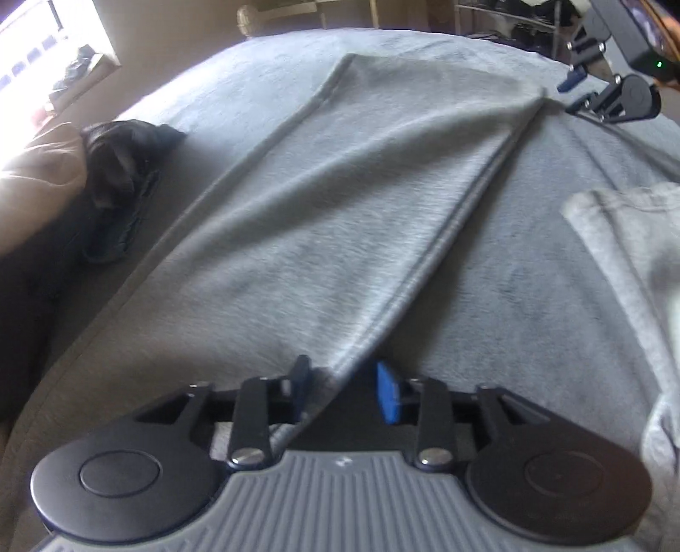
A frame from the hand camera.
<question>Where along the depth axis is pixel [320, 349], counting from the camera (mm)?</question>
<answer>153 mm</answer>
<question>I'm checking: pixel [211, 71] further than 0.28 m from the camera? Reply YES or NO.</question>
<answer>YES</answer>
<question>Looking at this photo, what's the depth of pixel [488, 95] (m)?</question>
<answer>0.272 m</answer>
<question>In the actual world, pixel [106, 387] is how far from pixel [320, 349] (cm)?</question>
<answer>15.4 cm</answer>
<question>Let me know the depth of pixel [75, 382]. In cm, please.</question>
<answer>17.1 cm</answer>
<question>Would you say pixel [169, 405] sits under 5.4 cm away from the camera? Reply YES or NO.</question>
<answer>NO</answer>
